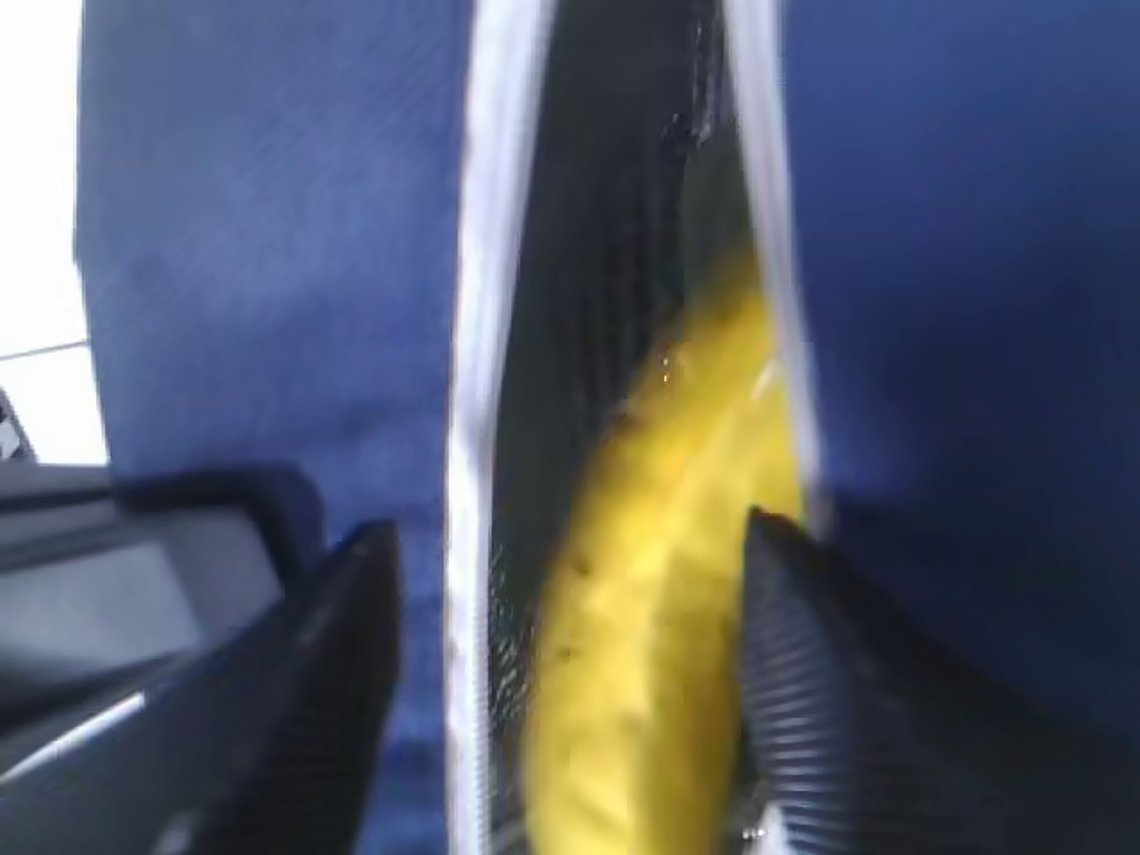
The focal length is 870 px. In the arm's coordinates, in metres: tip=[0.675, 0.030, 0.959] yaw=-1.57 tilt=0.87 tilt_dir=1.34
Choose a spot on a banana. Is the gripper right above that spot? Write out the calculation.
Banana: at (659, 649)
Where the gripper would land: (589, 568)
Gap right in the image ≈ 0.012 m
Gap up in the image ≈ -0.008 m
Image right, in the arm's axes = (cos(yaw), sin(yaw)) = (cos(-1.57), sin(-1.57)) = (0.001, -1.000)
Image up, in the arm's axes = (-sin(yaw), cos(yaw)) = (1.000, 0.001)
Move = gap right × image right + gap up × image up = 0.012 × (0.001, -1.000) + (-0.008) × (1.000, 0.001) = (-0.008, -0.012) m
Target = tip + move = (0.675, 0.030) + (-0.008, -0.012) = (0.667, 0.018) m
Distance to move = √((-0.008)² + (-0.012)²) = 0.014 m
Lined up (within 0.02 m)? 0.014 < 0.02, so yes
